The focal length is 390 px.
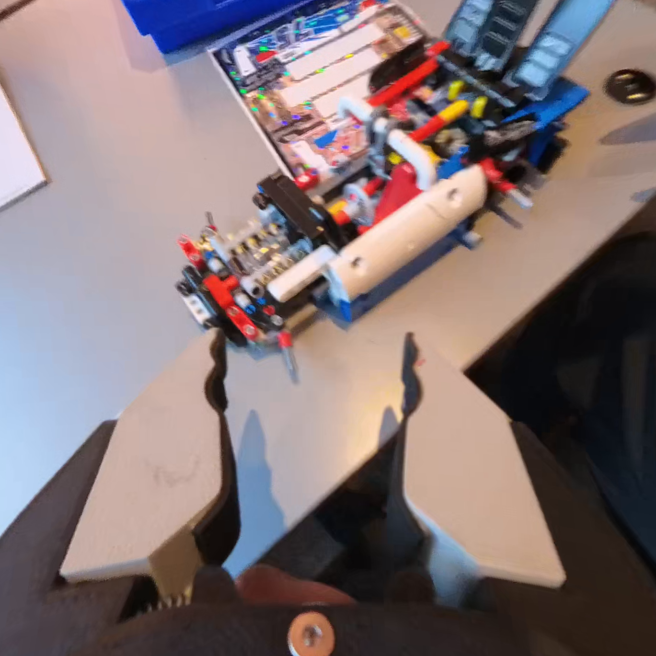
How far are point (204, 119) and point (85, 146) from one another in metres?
0.104

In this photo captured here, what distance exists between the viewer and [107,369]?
0.795 ft

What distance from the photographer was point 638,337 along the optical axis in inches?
13.70

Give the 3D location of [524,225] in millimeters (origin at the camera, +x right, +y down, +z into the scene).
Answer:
(124, -61, 257)

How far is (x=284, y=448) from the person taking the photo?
0.687 feet

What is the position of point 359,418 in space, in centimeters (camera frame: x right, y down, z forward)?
(1.7, 5.3, 21.3)

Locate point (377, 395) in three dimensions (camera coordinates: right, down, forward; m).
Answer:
(0.028, 0.041, 0.218)

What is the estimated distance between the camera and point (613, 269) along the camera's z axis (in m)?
0.381

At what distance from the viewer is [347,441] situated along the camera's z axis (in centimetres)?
20.8

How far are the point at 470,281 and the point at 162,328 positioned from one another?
0.650 feet

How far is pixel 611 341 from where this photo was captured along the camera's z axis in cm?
36.1

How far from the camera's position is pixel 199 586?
0.054 metres

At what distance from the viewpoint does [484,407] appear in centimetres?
9.4

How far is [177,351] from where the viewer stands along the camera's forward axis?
0.244 m

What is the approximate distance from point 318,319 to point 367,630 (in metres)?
0.202

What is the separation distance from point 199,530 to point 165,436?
27 millimetres
